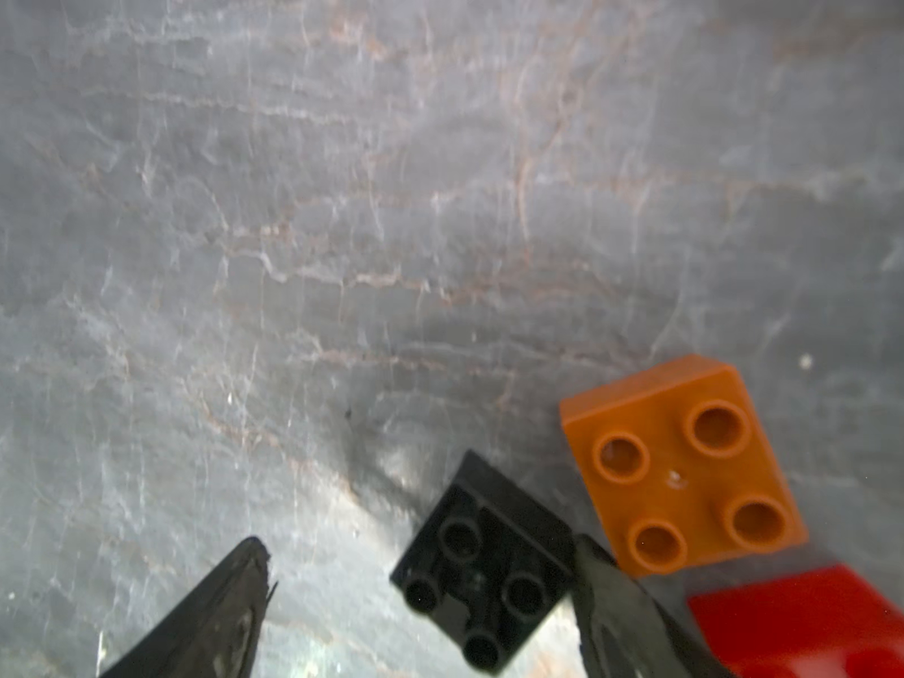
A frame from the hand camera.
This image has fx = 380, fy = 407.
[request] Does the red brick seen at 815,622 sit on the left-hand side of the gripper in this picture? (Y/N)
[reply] N
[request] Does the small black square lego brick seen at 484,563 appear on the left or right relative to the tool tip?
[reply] Right
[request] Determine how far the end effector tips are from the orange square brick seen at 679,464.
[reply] 6.1 centimetres
